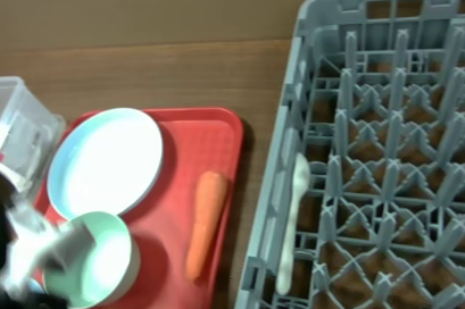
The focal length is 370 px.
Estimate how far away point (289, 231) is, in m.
0.390
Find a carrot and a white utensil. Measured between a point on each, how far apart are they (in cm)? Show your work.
Carrot: at (210, 191), depth: about 43.4 cm
White utensil: at (301, 174), depth: about 40.4 cm
Offset across the image: about 10.3 cm
Depth offset = 43.4 - 40.4 = 3.0 cm
Straight-line distance = sqrt(offset across the image^2 + depth offset^2) = sqrt(10.3^2 + 3.0^2) = 10.7 cm
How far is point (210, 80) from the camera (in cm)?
56.1
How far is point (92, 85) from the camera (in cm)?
63.6
